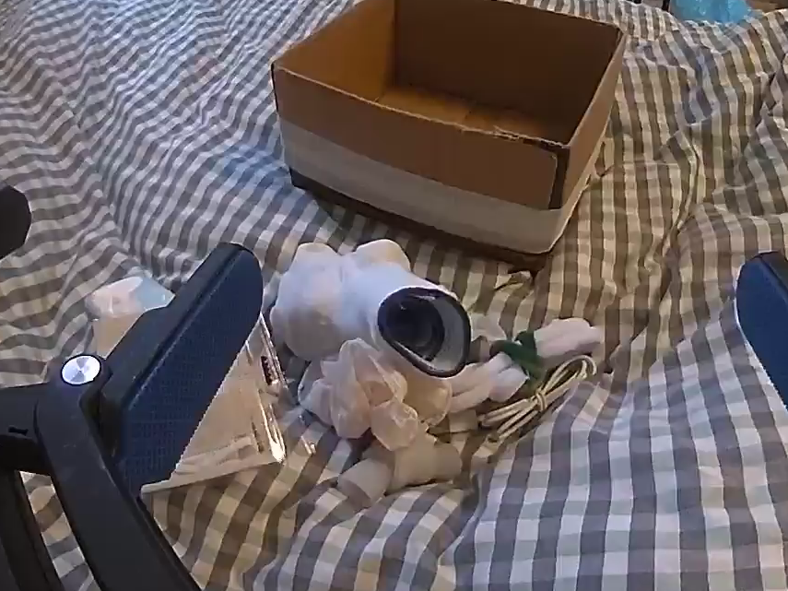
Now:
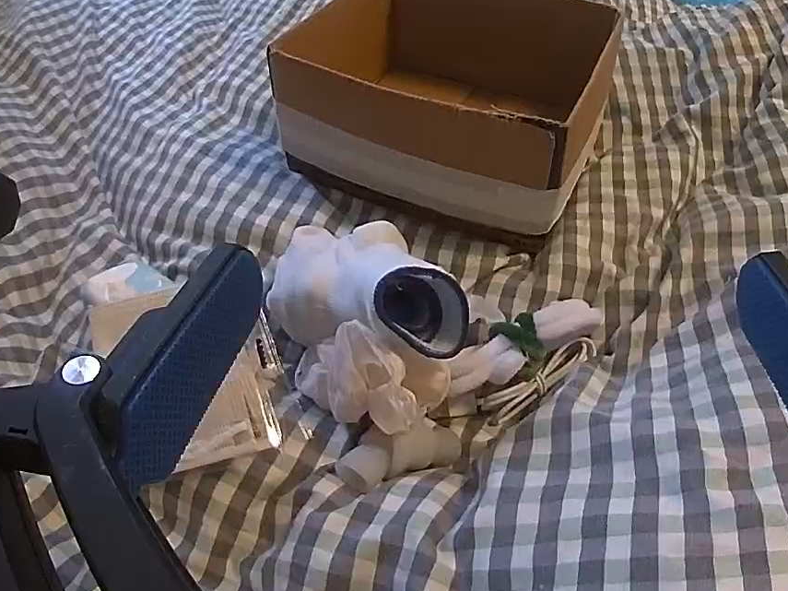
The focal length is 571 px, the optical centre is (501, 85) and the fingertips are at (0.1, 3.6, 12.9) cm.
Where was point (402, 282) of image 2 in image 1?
[405, 302]
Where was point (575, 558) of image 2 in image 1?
[573, 573]
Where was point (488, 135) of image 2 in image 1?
[491, 155]
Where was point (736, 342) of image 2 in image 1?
[734, 361]
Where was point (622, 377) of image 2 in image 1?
[621, 395]
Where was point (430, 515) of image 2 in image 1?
[432, 530]
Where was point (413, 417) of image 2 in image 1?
[415, 432]
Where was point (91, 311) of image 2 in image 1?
[96, 324]
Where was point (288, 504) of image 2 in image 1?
[291, 518]
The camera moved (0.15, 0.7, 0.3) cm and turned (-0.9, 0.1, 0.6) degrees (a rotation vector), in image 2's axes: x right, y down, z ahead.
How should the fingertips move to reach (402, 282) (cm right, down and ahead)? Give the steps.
Match in image 1: (405, 302)
Lens distortion: too large to triangulate
Estimated depth ~ 24.4 cm
Right of the camera ~ -4.5 cm
Down from the camera ~ 8.9 cm
Offset = (right, down, depth) - fingertips = (-4.5, 8.9, 24.4) - (0.1, 3.6, 12.9) = (-4.6, 5.3, 11.5) cm
Between the fingers? no
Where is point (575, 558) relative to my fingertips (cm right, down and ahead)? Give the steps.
Match in image 1: (573, 573)
Lens distortion: too large to triangulate
Estimated depth ~ 14.7 cm
Right of the camera ~ 2.6 cm
Down from the camera ~ 16.5 cm
Offset = (right, down, depth) - fingertips = (2.6, 16.5, 14.7) - (0.1, 3.6, 12.9) = (2.5, 12.9, 1.8) cm
Between the fingers? no
